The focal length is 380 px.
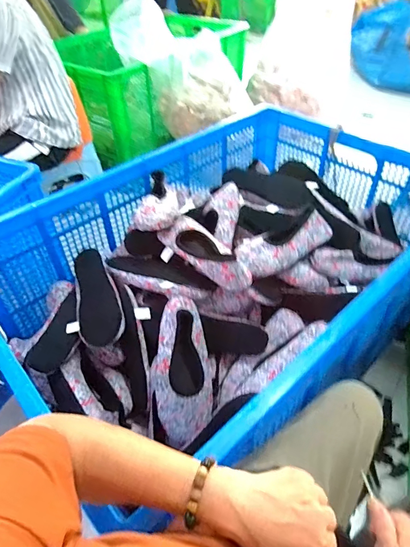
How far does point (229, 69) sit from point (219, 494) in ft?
6.348

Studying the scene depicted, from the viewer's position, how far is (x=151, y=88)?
1.705m

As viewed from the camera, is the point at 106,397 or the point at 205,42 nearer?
the point at 106,397

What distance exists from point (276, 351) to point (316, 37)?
187.6cm

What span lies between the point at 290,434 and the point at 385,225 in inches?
28.53

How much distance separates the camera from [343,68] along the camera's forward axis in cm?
205.7

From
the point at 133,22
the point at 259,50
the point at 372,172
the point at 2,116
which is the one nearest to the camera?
the point at 372,172

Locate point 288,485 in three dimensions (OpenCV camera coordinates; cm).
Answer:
(7.7, 19.6, 34.7)

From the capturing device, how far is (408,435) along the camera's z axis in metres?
0.965

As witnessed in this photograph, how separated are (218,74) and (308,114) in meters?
0.573

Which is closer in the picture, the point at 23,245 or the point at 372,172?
the point at 23,245

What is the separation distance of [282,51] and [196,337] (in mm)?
1857

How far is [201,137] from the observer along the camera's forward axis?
3.472 ft

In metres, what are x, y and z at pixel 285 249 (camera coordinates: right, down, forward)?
(0.177, -0.053, 0.826)

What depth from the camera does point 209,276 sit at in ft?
2.479

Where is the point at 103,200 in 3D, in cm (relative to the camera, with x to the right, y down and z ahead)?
(-25.4, -18.1, 94.0)

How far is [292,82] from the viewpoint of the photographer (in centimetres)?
204.1

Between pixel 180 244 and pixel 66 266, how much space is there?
0.330 meters

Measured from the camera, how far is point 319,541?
1.058 ft

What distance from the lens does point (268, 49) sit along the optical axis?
2013 mm

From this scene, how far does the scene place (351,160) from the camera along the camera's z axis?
1.103 m

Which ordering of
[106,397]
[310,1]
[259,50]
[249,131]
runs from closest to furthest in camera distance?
[106,397]
[249,131]
[310,1]
[259,50]

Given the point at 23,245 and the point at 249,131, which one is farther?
the point at 249,131
